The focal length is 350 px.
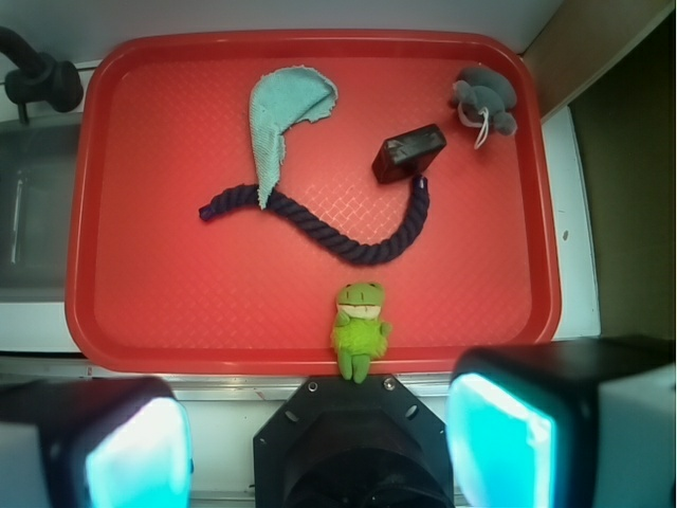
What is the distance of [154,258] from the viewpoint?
0.965ft

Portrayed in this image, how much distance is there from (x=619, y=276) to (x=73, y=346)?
0.471 m

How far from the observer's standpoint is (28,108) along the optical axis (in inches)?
12.09

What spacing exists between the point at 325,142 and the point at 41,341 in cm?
30.4

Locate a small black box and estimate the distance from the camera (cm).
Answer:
[408,152], 27.0 cm

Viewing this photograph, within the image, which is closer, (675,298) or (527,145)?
(675,298)

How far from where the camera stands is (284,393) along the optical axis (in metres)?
0.283

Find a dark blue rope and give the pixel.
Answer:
[345, 248]

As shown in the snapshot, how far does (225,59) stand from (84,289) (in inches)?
9.50

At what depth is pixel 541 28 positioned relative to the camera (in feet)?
0.976

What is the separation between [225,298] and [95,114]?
0.204 m

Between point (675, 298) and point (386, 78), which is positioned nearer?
point (675, 298)

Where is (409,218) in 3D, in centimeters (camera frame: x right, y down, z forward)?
(7.5, -3.4, 29.4)

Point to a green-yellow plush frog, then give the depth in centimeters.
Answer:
(360, 323), 26.3 centimeters

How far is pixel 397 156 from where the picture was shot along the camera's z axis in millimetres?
269

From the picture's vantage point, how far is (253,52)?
0.316 metres

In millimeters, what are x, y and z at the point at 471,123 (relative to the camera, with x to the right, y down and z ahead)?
(131, -119, 299)

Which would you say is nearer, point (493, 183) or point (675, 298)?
point (675, 298)

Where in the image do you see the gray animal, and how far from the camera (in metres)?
(485, 102), 0.280 metres

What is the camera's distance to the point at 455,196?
0.308m

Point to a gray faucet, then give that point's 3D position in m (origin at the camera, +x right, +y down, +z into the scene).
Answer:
(37,74), at (-0.250, -0.162, 0.278)

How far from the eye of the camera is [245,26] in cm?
31.0

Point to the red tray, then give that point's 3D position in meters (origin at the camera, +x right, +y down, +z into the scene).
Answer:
(115, 307), at (-0.174, 0.041, 0.289)
